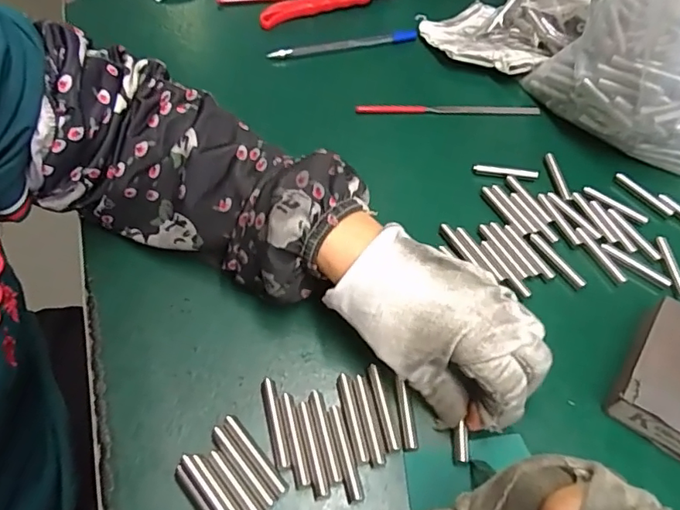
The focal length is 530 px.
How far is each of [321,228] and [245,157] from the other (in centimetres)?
6.4

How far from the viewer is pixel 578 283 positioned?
346 mm

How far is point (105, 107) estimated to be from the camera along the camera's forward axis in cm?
29.6

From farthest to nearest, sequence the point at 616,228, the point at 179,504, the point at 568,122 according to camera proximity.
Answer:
the point at 568,122, the point at 616,228, the point at 179,504

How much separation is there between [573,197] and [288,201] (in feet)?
0.767

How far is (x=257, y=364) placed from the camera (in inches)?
11.88

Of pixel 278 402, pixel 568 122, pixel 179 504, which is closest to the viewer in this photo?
pixel 179 504

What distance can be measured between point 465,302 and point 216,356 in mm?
142

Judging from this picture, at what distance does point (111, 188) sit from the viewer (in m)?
0.310

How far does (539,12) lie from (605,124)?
0.137 meters

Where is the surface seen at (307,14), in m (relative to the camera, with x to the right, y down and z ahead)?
(-0.031, -0.233, 0.512)

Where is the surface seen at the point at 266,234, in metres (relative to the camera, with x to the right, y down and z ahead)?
(-0.038, -0.011, 0.273)

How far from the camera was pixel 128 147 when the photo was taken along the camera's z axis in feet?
0.991

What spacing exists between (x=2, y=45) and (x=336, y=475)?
0.258 m

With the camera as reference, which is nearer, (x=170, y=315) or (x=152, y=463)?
(x=152, y=463)

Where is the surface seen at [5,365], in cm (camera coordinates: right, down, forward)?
(-16.6, 5.5, 26.3)

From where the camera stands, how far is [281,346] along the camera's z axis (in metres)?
0.312

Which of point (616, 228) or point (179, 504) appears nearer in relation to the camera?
point (179, 504)

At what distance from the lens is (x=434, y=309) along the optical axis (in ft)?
0.837

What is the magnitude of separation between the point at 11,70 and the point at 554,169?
0.359 m

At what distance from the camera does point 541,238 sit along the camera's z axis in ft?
1.205

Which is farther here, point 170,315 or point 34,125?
point 170,315

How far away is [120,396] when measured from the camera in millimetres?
281
